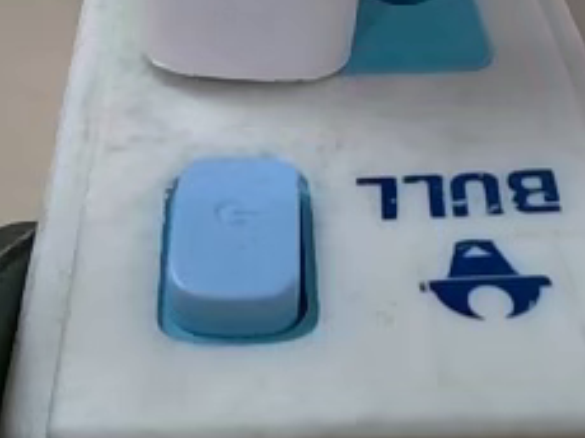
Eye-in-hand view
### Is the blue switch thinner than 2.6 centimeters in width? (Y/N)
Y

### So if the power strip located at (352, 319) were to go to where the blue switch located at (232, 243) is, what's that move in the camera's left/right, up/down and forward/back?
left: 0.9 centimeters, then up: 0.6 centimeters, then forward: 0.1 centimeters

